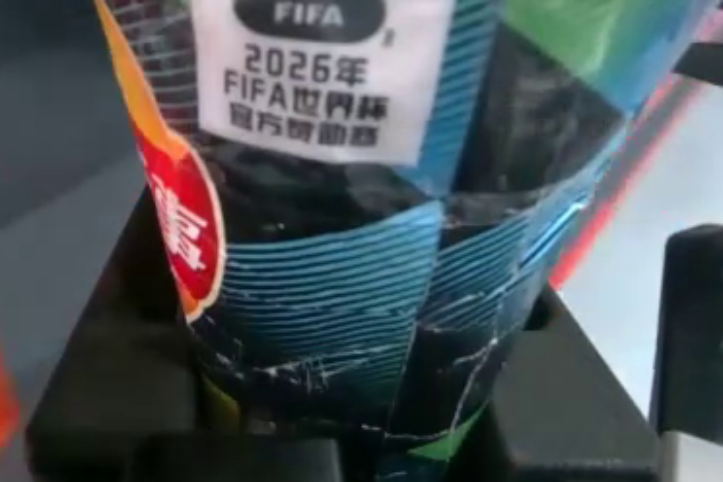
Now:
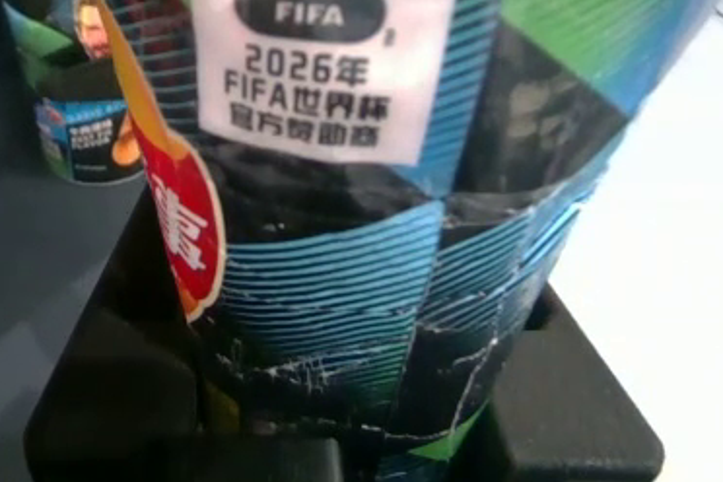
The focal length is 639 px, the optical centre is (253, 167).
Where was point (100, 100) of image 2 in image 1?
hidden
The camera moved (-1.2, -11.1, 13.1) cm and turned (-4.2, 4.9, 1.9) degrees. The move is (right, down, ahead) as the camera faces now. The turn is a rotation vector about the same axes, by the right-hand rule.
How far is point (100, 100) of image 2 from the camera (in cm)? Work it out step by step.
Match in image 1: hidden, so can't triangulate
Depth by eye ≈ 30.9 cm
